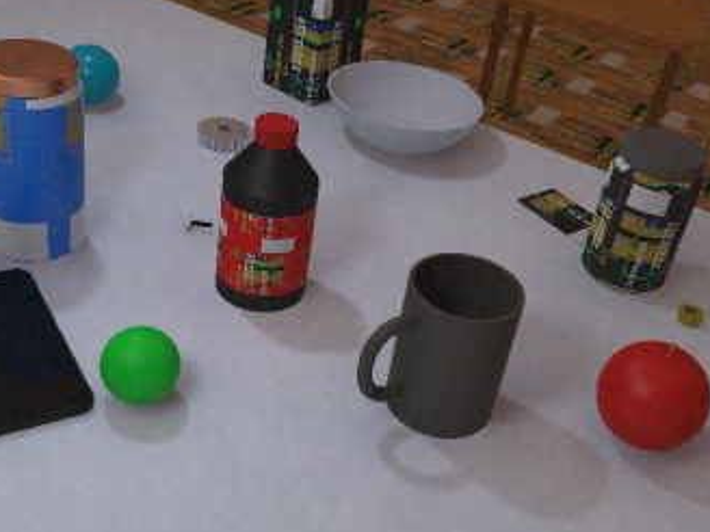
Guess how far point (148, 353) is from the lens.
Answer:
It's roughly 61.1 centimeters from the lens.
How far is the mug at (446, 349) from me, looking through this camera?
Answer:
60.8 centimeters or so.
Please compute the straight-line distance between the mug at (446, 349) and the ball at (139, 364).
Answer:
roughly 18.8 centimeters
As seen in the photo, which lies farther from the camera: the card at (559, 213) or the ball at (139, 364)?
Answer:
Farther: the card
